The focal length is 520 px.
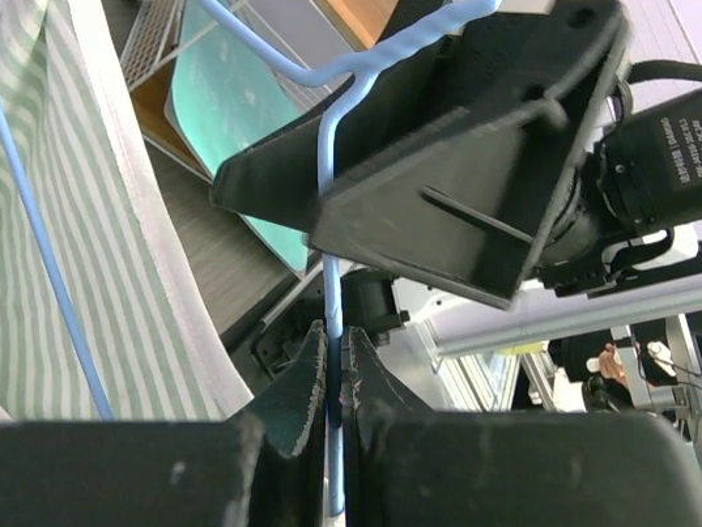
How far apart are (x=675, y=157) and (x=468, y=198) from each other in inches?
5.07

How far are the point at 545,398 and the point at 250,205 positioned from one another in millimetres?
1447

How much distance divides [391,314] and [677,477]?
1.729 ft

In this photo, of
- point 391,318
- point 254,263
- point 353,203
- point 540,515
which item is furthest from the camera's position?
point 254,263

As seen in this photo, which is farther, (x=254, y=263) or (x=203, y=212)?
(x=254, y=263)

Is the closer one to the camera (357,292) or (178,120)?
(178,120)

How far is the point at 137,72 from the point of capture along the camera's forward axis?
48.9 cm

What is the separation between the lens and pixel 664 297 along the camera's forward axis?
2.480ft

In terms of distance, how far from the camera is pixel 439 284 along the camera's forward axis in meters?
0.16

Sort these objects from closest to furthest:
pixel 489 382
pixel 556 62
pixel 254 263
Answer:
pixel 556 62 < pixel 254 263 < pixel 489 382

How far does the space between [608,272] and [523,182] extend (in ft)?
0.54

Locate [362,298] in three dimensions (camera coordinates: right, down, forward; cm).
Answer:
(1.3, 3.9, 56.1)

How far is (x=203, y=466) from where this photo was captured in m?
0.03

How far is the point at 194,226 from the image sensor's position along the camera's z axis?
556 mm

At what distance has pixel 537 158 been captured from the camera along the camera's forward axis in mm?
164

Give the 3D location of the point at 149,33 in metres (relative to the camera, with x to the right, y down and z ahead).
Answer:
(-0.206, -0.235, 0.520)

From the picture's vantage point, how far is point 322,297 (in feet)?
2.11

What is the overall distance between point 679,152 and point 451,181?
139 mm

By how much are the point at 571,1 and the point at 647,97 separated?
45.5cm

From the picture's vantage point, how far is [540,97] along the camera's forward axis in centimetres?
15.4

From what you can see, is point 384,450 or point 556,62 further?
point 556,62

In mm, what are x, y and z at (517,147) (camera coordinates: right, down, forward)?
(52, -36, 160)

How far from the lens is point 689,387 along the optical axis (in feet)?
2.85
